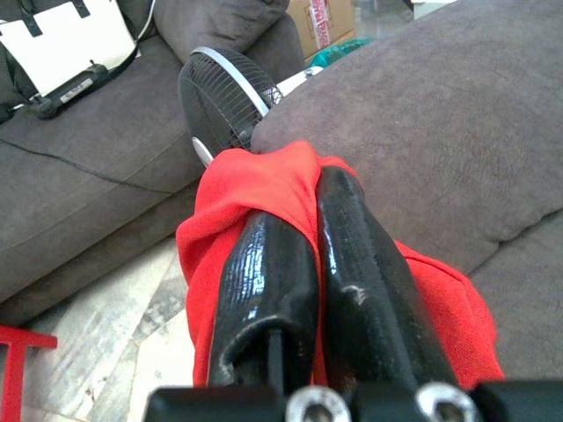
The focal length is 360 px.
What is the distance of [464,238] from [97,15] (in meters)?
0.980

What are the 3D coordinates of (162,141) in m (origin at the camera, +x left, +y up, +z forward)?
(0.257, 0.140, 0.773)

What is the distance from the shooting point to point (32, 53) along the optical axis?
34.22 inches

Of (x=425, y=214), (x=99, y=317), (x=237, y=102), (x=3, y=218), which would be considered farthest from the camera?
(x=99, y=317)

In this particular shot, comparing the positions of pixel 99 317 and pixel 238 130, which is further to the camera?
pixel 99 317

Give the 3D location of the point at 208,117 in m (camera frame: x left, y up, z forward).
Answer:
(0.122, 0.151, 0.601)

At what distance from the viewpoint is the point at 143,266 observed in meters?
1.066

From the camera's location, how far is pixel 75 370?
3.011 ft

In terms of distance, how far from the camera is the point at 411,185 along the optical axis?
0.991 ft

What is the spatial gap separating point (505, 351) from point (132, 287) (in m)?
0.968

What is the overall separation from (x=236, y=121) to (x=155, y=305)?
64.7 centimetres

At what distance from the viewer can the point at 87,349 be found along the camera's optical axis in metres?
0.945

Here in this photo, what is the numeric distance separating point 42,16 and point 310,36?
0.671 metres

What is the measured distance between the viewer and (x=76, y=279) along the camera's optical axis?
94.4cm

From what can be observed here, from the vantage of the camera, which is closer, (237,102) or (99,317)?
(237,102)

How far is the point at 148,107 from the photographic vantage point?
776 millimetres

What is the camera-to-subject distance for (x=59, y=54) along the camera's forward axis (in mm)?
877
